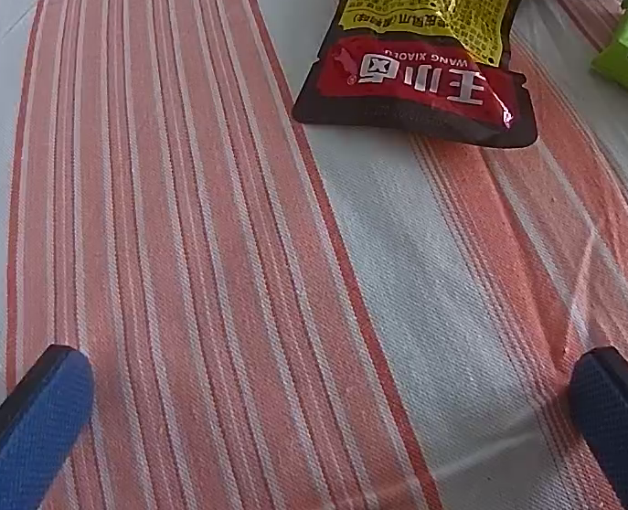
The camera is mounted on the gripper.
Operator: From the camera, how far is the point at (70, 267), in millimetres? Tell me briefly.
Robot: The camera sees the point at (70, 267) at a depth of 136 millimetres.
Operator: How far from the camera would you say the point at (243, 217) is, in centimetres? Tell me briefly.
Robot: The point at (243, 217) has a depth from the camera of 14.3 centimetres.
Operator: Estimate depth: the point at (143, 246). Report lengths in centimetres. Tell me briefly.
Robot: The point at (143, 246) sits 13.9 centimetres from the camera.
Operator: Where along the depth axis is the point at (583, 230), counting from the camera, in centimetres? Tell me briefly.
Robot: The point at (583, 230) lies at roughly 13.7 centimetres from the camera.
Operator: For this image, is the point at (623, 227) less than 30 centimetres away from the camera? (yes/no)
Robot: yes
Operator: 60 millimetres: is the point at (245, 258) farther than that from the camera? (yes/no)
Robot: yes
